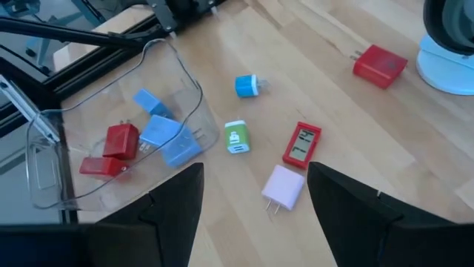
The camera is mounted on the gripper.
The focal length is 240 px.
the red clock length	6.3 cm
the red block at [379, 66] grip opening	5.8 cm
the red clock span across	3.4 cm
